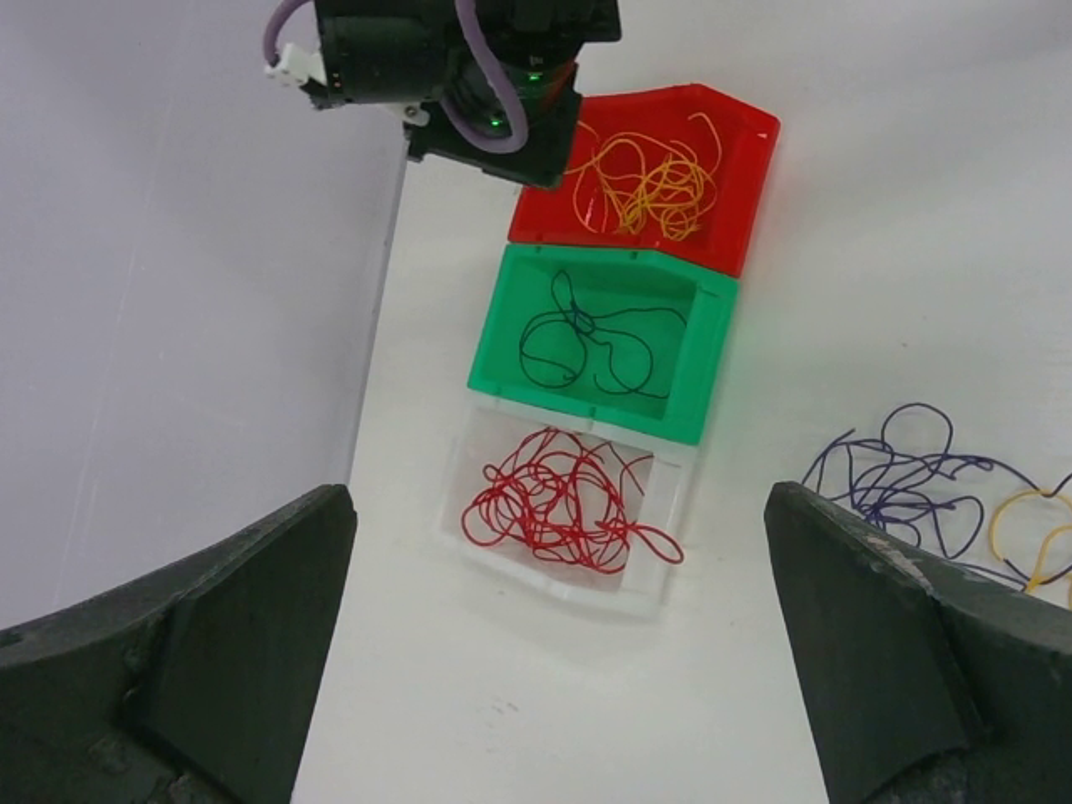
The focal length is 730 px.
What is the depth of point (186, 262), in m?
0.641
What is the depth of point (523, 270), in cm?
57.2
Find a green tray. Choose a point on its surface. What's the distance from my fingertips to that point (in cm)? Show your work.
Where the fingertips would meet: at (558, 494), depth ≈ 14.9 cm
Green tray: at (647, 319), depth ≈ 56.8 cm
Forward = object depth − fingertip depth = 56.8 − 14.9 = 41.9 cm
Right of the fingertips ≈ 6.4 cm
Down from the fingertips ≈ -8.5 cm
Distance = √(forward² + right² + down²) = √(41.9² + 6.4² + (-8.5)²) = 43.2 cm
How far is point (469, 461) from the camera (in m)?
0.649
